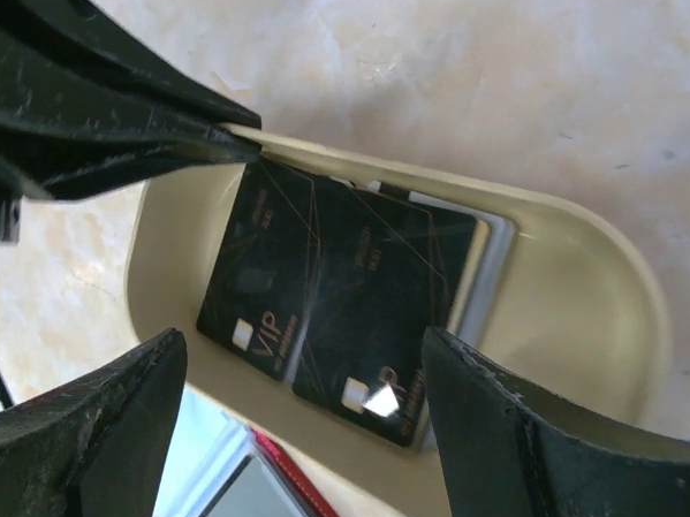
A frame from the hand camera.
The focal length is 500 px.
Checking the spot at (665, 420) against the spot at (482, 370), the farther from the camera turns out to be the spot at (665, 420).
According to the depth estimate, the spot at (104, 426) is 9cm from the camera.
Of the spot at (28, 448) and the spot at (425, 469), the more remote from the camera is the spot at (425, 469).
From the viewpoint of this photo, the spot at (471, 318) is 17cm away.
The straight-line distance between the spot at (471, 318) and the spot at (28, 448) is 14cm.
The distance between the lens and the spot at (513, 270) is 17cm.
